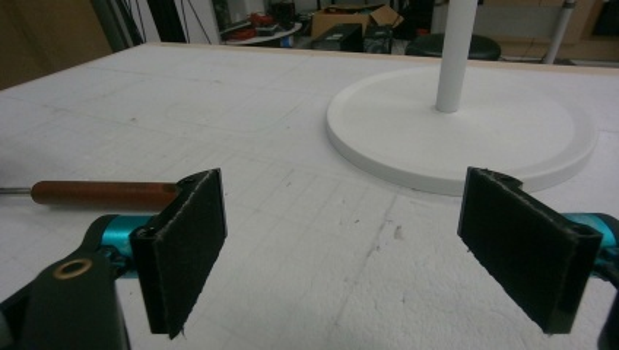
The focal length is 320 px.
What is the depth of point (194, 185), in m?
0.09
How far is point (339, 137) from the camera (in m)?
0.25
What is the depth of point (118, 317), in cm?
4.9
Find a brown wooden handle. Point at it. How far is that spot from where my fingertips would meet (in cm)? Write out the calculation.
Where the fingertips would meet: at (334, 193), depth ≈ 11.2 cm
Brown wooden handle: at (142, 196), depth ≈ 20.5 cm
Ahead = object depth - fingertip depth = 20.5 - 11.2 = 9.3 cm
Right of the fingertips ≈ -11.7 cm
Down from the fingertips ≈ 0.7 cm
Total distance = sqrt(ahead^2 + right^2 + down^2) = sqrt(9.3^2 + (-11.7)^2 + 0.7^2) = 15.0 cm
